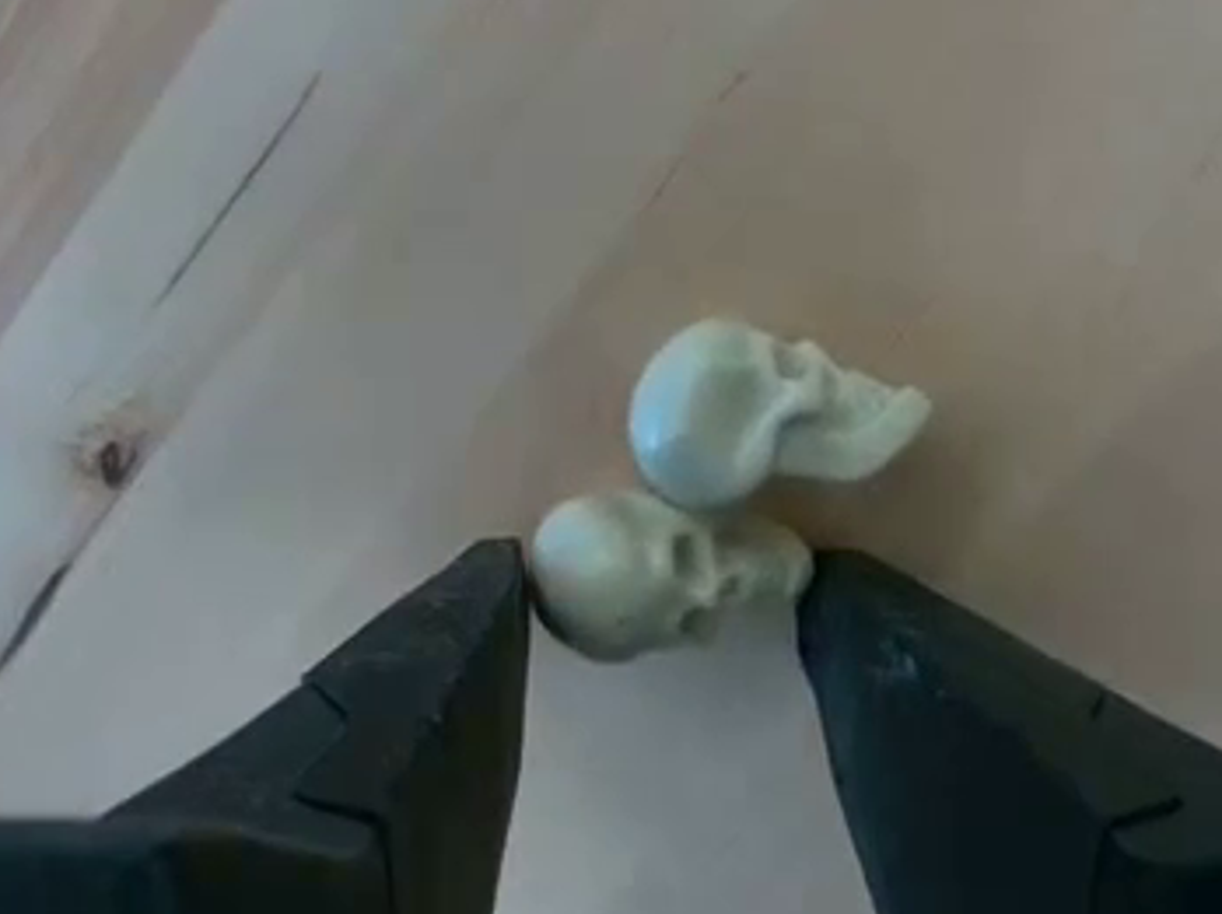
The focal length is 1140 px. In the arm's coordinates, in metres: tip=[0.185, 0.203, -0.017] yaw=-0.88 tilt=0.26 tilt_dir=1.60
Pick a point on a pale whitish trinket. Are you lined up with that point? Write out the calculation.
Pale whitish trinket: pixel (754, 411)
Spot straight below the gripper: (689, 599)
Gap right in the image ≈ 0.007 m
Gap up in the image ≈ 0.021 m
Image right, in the arm's axes = (cos(yaw), sin(yaw)) = (cos(-0.88), sin(-0.88)) = (0.637, -0.771)
Image up, in the arm's axes = (-sin(yaw), cos(yaw)) = (0.771, 0.637)
Move = gap right × image right + gap up × image up = 0.007 × (0.637, -0.771) + 0.021 × (0.771, 0.637) = (0.021, 0.008) m
New position = tip + move = (0.185, 0.203) + (0.021, 0.008) = (0.206, 0.211) m
Distance to move = √(0.021² + 0.008²) = 0.022 m
Lined up (within 0.02 m)? 0.022 ≥ 0.02, so no
